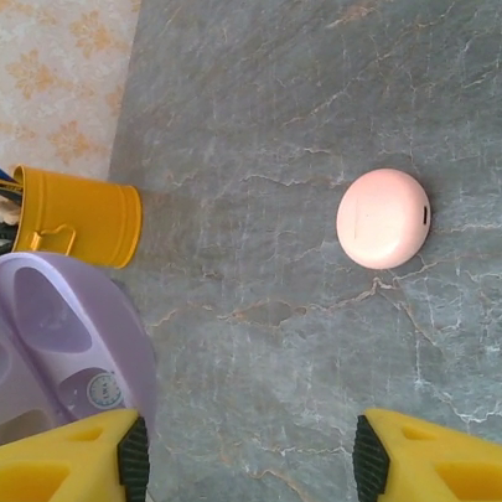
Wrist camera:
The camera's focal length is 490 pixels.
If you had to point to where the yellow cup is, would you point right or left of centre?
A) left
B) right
A

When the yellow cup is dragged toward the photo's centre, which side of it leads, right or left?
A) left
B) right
B

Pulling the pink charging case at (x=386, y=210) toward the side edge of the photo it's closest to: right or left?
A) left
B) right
B

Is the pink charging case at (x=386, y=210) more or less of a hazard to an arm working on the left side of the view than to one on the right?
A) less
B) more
A

